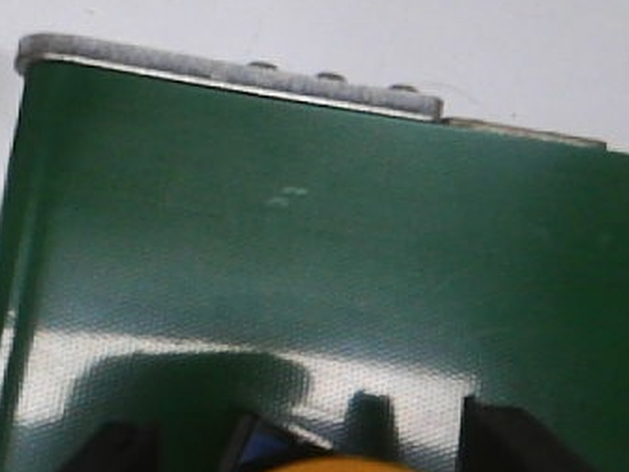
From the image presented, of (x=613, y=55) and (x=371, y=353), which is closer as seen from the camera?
(x=371, y=353)

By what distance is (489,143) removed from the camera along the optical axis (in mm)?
175

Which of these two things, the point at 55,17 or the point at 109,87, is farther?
the point at 55,17

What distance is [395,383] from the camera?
16.6 centimetres

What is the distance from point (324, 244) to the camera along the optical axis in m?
0.170

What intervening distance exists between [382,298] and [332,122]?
1.35 inches

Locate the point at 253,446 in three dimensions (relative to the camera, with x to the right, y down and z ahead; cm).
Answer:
(-1.0, 3.5, 15.1)

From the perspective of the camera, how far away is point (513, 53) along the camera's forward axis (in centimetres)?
25.6

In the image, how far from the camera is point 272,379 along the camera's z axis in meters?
0.165

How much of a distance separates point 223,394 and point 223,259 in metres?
0.024

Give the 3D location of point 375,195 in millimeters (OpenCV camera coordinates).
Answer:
(11, -8, 172)

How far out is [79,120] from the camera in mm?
169

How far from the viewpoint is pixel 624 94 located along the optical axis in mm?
256

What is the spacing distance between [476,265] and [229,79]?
2.27 inches

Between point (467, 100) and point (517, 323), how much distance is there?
9.7 centimetres

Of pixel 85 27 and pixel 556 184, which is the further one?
pixel 85 27

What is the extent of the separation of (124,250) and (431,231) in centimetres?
5.7

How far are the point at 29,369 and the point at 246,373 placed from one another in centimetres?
3.8

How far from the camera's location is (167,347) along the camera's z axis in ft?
0.538

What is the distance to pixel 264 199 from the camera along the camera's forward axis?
0.558 ft

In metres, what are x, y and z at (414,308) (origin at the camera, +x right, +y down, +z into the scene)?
(0.018, 0.013, 0.169)
